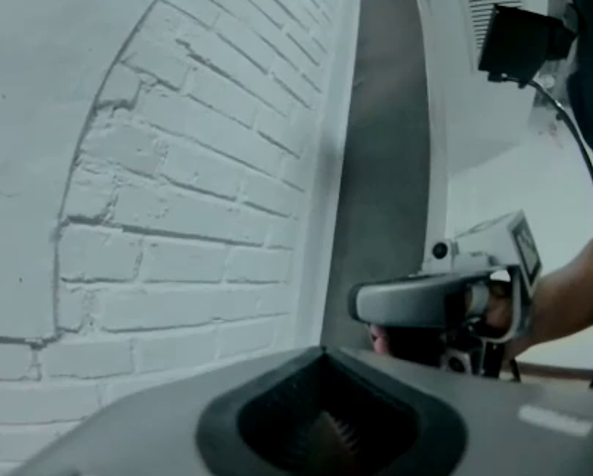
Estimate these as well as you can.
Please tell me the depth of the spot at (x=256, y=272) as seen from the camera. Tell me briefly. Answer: Close to 389mm.
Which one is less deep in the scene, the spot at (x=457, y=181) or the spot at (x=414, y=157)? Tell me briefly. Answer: The spot at (x=414, y=157), it seems.
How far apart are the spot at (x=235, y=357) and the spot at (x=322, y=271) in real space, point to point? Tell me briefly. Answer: Looks like 257mm.
